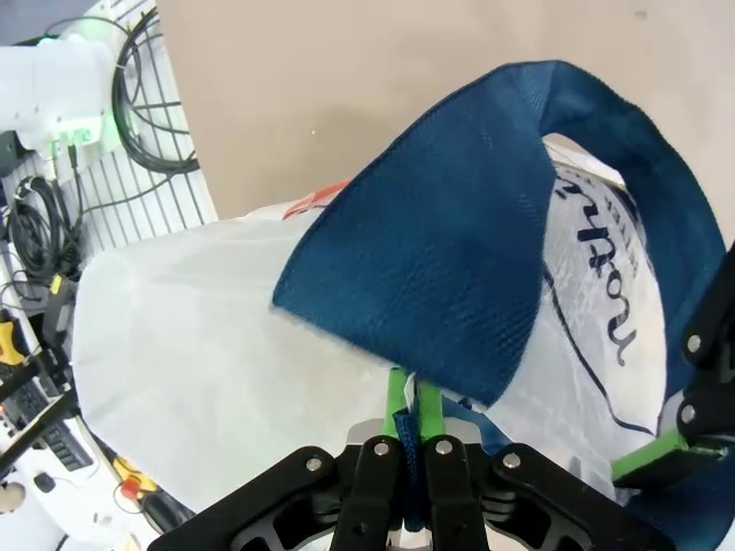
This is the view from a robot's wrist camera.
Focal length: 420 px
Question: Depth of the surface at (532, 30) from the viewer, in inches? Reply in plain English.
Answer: The distance from the camera to the surface at (532, 30) is 11.0 in.

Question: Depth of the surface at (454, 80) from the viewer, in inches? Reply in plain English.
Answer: The distance from the camera to the surface at (454, 80) is 11.8 in.

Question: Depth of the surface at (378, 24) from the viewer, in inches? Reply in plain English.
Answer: The distance from the camera to the surface at (378, 24) is 11.4 in.

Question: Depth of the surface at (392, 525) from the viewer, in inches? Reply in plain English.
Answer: The distance from the camera to the surface at (392, 525) is 3.0 in.

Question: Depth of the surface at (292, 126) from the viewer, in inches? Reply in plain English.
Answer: The distance from the camera to the surface at (292, 126) is 12.7 in.

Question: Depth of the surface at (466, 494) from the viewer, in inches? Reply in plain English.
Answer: The distance from the camera to the surface at (466, 494) is 3.1 in.

